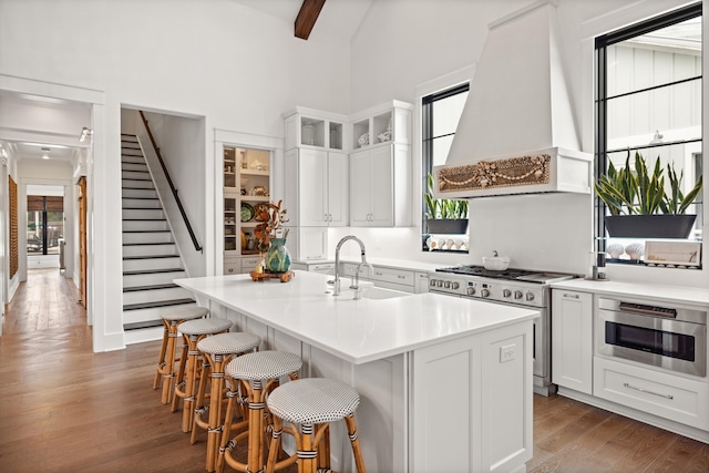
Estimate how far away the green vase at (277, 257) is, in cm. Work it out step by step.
Edge pixels: (277, 237), (277, 273)
Physical size ~ 28.3 cm
Apparent size = 273 - 237 = 36 px
Focal length ~ 430 px
Distance = focal length * physical size / apparent size = 430 * 28.3 / 36 = 338.0 cm
